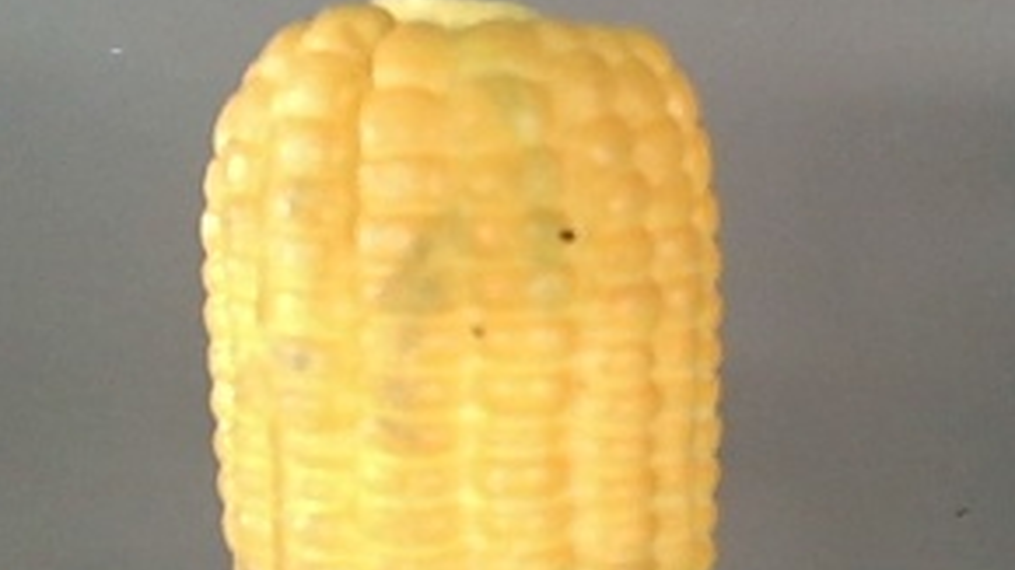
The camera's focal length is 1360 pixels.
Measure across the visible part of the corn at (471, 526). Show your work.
Real size: about 4.5 cm
Edges: (225, 526), (712, 526)
Apparent size = 712 - 225 = 487 px
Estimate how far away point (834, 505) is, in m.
0.397
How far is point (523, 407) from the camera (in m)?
0.113
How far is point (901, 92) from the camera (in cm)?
36.7
